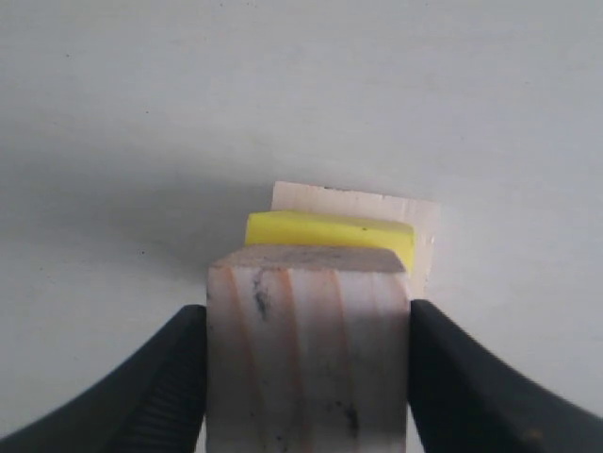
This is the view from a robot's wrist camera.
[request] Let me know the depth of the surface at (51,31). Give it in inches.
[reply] 13.8 in.
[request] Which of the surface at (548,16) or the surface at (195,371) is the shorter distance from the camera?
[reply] The surface at (195,371).
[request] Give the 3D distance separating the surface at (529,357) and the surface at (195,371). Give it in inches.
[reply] 9.6 in.
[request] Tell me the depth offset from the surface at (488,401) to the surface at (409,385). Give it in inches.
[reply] 1.4 in.
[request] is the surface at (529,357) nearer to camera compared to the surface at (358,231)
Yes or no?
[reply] No.
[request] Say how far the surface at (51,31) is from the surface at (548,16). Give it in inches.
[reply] 13.4 in.
